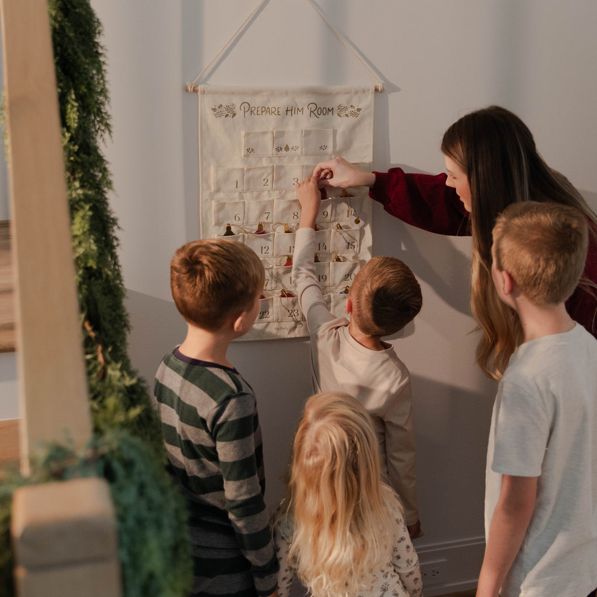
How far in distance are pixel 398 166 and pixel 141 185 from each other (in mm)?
698

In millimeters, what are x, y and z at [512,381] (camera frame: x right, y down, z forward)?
(373, 145, 952)

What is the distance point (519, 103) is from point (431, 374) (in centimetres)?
84

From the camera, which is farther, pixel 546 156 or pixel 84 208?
pixel 546 156

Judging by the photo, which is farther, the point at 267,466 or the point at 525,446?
the point at 267,466

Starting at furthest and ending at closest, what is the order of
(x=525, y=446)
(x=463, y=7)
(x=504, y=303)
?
(x=463, y=7)
(x=504, y=303)
(x=525, y=446)

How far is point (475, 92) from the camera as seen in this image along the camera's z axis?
1.55 meters

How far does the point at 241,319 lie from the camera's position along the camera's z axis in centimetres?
102

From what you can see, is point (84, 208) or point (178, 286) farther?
point (178, 286)

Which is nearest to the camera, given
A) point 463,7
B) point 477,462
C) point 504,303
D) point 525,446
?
point 525,446

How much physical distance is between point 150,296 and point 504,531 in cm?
98

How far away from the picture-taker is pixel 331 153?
148 cm

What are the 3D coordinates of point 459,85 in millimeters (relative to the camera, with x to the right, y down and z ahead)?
(453, -599, 1537)

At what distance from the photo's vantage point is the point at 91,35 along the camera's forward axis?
61cm

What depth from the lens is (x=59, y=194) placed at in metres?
0.40

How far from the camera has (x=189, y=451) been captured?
1006mm

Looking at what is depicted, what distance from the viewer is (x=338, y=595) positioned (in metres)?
1.05

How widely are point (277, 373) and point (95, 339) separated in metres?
1.10

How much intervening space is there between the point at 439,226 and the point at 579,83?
25.7 inches

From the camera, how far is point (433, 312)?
1664mm

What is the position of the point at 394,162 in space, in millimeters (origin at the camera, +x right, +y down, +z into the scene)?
(269, -380, 1532)

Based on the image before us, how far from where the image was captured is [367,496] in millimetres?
1026

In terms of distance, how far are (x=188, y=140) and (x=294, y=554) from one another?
1000mm
